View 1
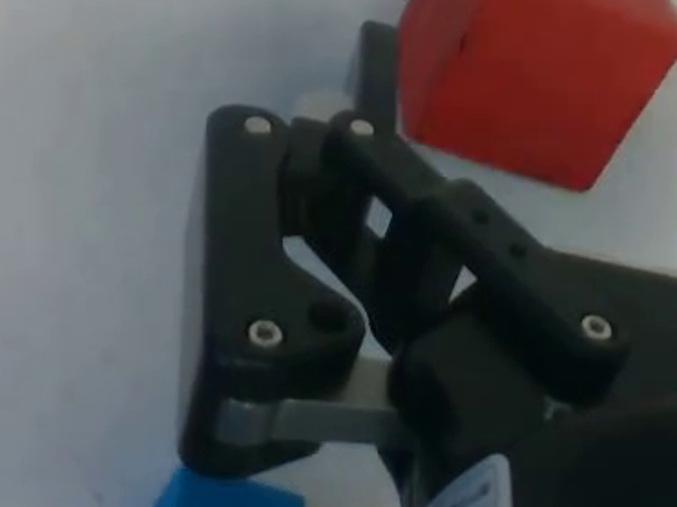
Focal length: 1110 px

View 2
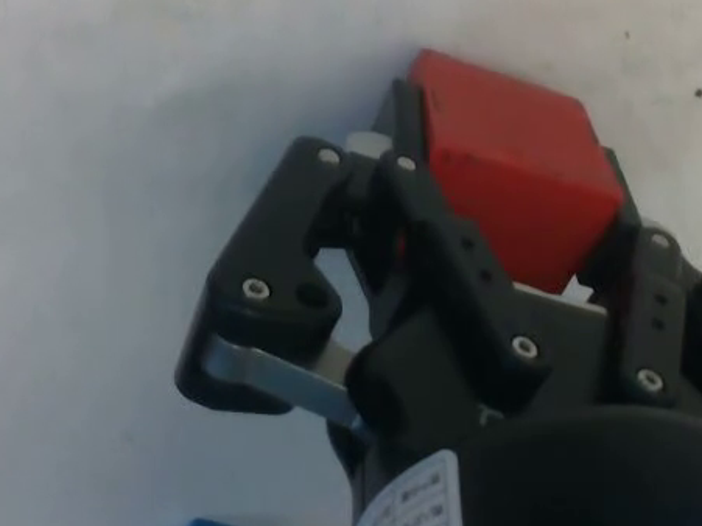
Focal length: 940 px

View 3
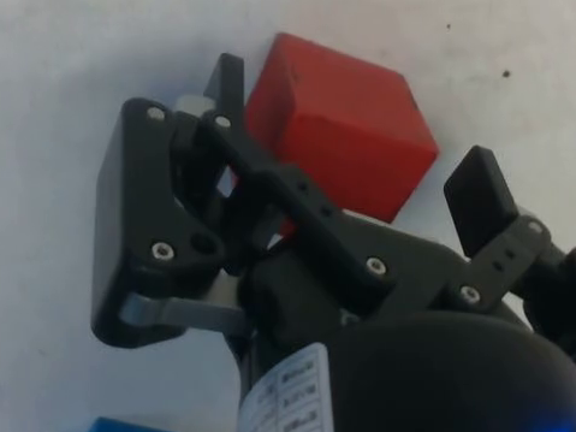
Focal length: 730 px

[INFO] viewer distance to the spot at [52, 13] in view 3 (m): 0.238
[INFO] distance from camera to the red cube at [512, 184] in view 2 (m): 0.214
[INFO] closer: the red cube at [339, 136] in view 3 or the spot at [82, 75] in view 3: red cube at [339, 136] in view 3
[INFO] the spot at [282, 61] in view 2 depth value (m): 0.269
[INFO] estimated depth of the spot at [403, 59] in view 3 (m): 0.263
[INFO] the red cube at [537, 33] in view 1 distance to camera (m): 0.239
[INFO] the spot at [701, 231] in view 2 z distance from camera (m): 0.313
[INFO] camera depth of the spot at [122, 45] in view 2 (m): 0.265
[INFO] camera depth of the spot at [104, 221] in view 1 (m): 0.335
